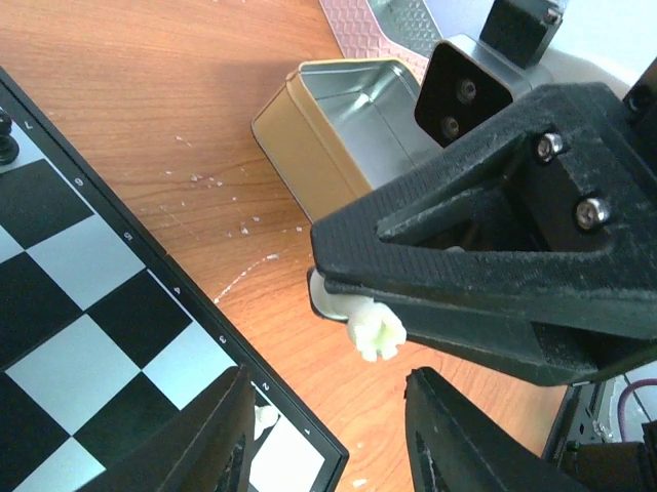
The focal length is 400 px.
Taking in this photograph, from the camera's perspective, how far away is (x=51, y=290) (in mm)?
153

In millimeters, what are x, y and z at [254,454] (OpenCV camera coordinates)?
(-32, 93, 178)

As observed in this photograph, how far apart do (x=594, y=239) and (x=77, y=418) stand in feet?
0.56

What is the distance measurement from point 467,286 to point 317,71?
24.5 centimetres

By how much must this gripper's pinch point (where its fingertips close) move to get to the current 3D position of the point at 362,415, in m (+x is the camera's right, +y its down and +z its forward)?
(0.022, 0.070, 0.154)

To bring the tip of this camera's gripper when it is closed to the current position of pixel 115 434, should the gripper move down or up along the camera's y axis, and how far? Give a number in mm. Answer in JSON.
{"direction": "down", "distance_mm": 34}

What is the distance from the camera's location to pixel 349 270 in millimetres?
90

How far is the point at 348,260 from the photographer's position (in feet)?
0.30

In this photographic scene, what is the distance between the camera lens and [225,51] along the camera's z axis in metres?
0.30

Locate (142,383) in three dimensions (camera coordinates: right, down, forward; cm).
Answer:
(-7.3, 5.5, 16.0)

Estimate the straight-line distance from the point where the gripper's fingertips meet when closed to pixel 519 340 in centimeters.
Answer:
5.5

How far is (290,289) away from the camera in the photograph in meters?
0.25

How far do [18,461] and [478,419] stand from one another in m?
0.14

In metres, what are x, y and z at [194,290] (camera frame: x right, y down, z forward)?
(-0.063, 0.021, 0.193)

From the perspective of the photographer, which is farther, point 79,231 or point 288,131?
point 288,131

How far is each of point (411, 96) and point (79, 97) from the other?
0.29m

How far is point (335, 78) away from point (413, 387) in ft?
0.95

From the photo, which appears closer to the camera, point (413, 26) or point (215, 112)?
point (215, 112)

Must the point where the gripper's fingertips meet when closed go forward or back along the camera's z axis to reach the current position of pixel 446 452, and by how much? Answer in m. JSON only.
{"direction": "back", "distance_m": 0.028}

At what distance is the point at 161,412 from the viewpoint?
16.1cm

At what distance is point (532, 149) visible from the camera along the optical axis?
103 mm

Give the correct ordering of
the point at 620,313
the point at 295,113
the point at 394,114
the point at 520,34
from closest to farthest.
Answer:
the point at 620,313
the point at 520,34
the point at 295,113
the point at 394,114

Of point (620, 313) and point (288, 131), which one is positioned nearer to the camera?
point (620, 313)

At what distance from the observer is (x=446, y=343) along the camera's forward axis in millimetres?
108

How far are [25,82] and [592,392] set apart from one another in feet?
1.95

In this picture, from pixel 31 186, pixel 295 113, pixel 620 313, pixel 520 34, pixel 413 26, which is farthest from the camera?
pixel 413 26

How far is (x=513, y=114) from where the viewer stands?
0.10 metres
